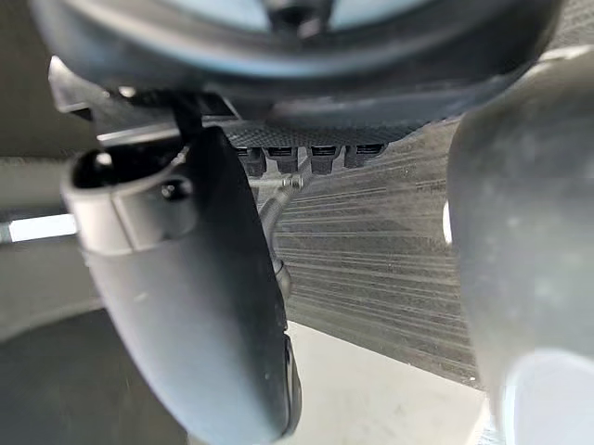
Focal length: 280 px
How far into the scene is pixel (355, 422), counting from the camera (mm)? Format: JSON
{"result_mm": 578}

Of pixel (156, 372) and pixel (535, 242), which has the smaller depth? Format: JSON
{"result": "pixel (156, 372)"}

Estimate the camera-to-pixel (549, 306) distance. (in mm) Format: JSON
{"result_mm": 141}

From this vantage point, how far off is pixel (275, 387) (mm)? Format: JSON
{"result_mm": 74}

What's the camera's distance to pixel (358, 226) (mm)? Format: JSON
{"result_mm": 759}

